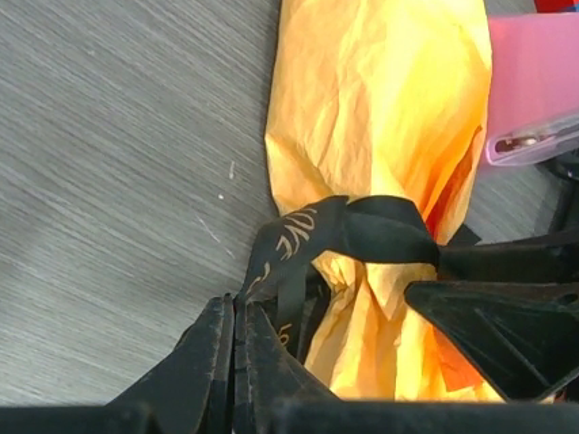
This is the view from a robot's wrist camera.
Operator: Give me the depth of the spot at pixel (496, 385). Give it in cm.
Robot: 29.6 centimeters
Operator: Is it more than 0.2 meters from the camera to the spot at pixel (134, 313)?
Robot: yes
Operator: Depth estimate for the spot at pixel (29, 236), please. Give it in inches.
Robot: 11.0 inches
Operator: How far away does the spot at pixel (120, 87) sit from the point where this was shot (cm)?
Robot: 31.0 centimeters
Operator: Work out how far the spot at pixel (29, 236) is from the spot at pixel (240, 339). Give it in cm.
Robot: 20.5 centimeters
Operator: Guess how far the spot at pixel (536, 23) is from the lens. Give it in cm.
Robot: 35.6 centimeters
